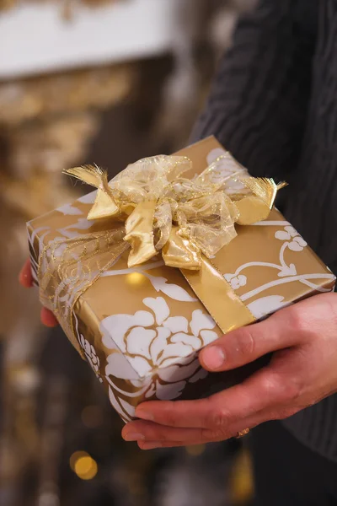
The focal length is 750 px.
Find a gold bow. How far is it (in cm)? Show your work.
Pixel: (159, 228)
Edge pixels: (38, 271), (284, 183)
Span in pixels = sqrt((284 - 38)^2 + (271 - 183)^2) = 261 px
Physical span: about 17.0 cm
Depth = focal length * physical span / span in pixels = 750 * 17.0 / 261 = 48.9 cm
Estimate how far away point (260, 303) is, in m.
0.47
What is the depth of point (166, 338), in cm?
44.9
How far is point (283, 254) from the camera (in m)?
0.49
